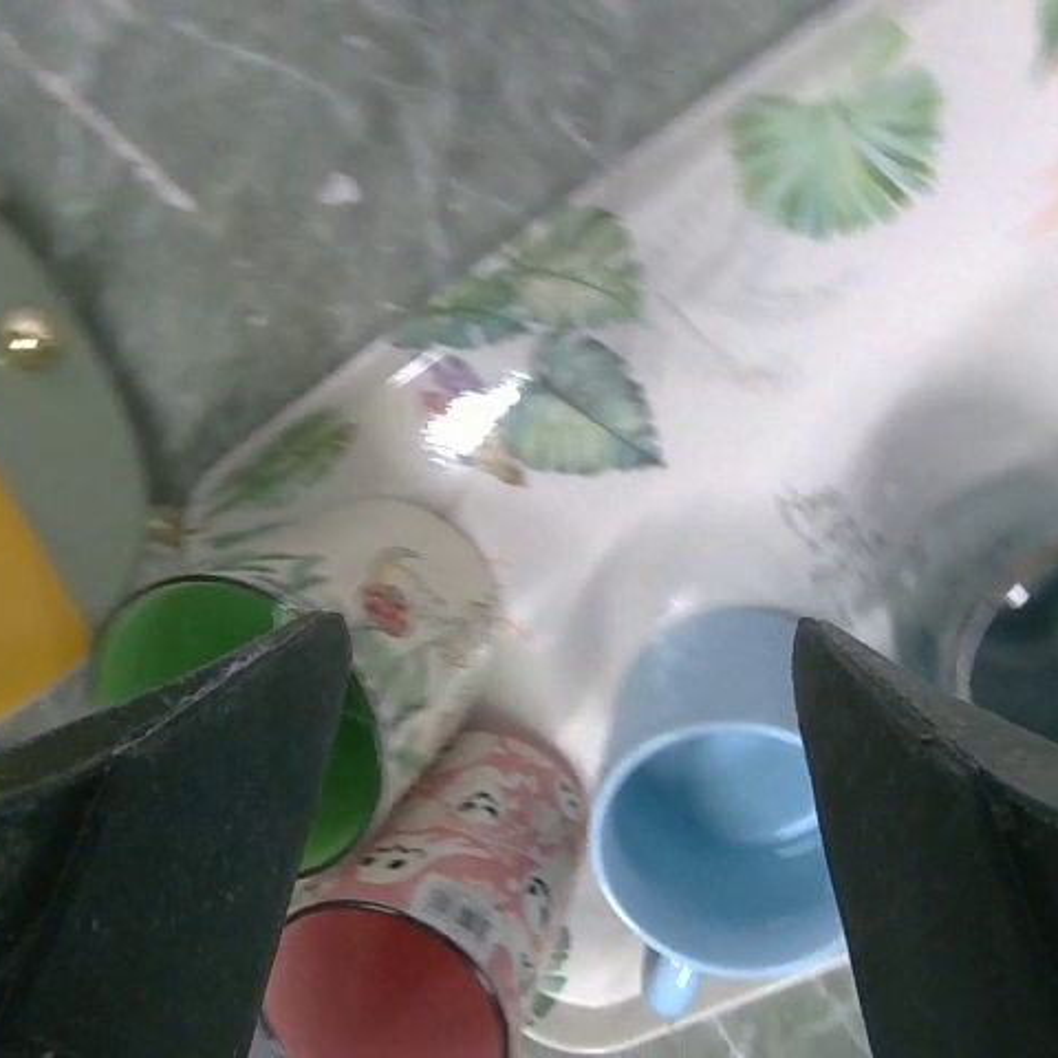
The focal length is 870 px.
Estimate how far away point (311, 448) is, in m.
0.354
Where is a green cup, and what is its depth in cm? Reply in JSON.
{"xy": [179, 631], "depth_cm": 27.7}
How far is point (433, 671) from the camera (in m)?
0.283
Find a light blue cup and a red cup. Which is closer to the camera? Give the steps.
Light blue cup: at (726, 860), depth ~ 32.2 cm
Red cup: at (382, 992), depth ~ 26.2 cm
Depths: 26.2 < 32.2
Answer: red cup
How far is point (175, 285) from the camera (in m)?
0.353
